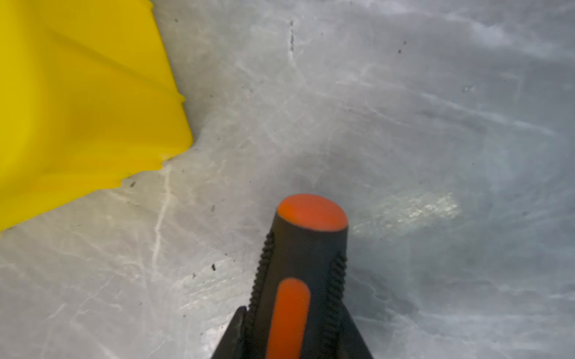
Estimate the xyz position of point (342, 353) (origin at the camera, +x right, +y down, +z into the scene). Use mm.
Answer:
(16, 48, 73)

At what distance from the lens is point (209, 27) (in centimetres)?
11.5

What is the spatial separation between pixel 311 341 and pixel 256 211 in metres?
0.058

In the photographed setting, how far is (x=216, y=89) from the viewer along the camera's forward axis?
0.116m

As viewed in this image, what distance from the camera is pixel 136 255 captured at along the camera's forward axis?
13.0cm

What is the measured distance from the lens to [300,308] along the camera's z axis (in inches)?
2.83

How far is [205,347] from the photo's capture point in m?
0.126

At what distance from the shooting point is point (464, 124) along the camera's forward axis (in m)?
0.101

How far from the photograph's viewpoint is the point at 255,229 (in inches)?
4.65

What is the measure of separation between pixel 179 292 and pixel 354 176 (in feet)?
0.334

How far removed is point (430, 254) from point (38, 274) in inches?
7.96

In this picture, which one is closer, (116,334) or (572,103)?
(572,103)

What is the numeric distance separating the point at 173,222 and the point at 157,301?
1.59 inches

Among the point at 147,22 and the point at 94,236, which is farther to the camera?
the point at 94,236

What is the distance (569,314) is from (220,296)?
0.492 feet

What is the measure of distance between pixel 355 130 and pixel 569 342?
12.0 cm

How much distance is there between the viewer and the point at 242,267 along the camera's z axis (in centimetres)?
12.1

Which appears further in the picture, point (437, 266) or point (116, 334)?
point (116, 334)

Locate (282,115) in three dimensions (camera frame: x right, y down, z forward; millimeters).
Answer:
(-2, -27, 112)

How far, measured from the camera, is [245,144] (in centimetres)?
11.5

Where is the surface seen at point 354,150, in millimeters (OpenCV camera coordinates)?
(29, -12, 108)
